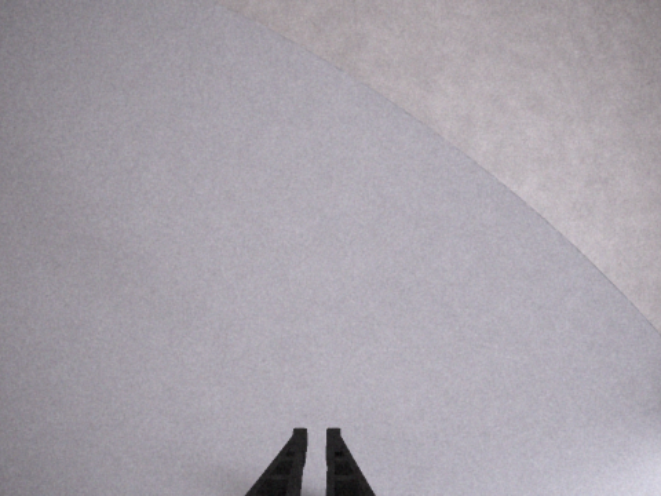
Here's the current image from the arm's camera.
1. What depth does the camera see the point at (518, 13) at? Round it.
81 cm.
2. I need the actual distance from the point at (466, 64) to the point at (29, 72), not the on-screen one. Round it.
90 cm.
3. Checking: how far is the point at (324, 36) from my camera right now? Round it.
84 cm.
